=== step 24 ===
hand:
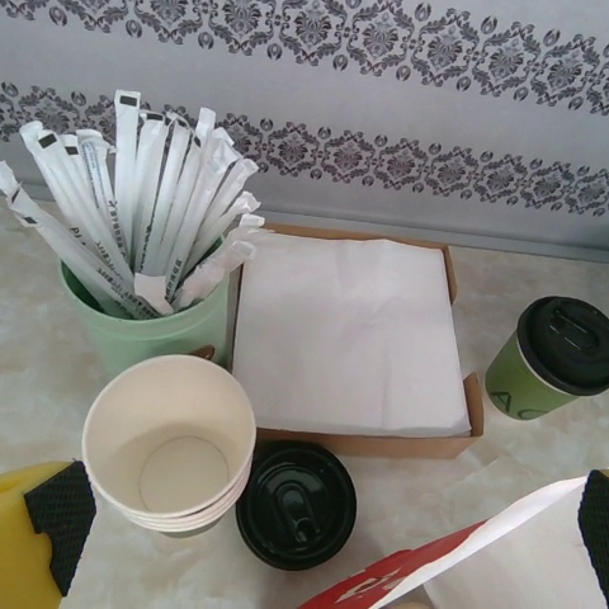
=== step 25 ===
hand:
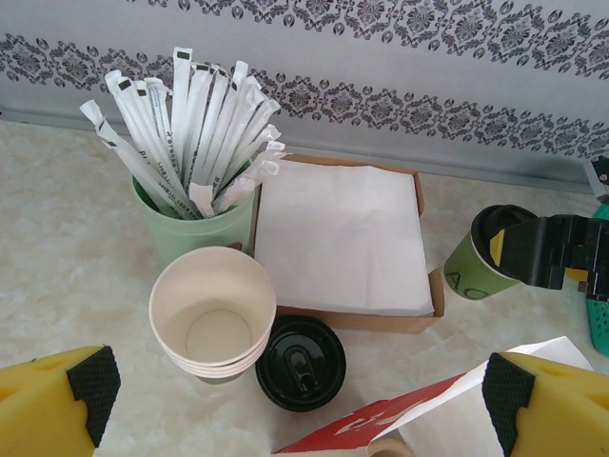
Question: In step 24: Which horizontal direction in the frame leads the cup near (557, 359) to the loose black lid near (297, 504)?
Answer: left

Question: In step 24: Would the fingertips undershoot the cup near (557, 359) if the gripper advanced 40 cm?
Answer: no

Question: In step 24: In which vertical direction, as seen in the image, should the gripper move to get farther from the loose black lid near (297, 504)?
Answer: up

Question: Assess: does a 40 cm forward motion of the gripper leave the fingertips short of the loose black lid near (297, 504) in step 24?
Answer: no

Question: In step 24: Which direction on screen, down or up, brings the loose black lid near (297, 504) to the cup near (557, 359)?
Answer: up

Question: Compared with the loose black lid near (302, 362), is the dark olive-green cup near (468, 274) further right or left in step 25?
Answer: right

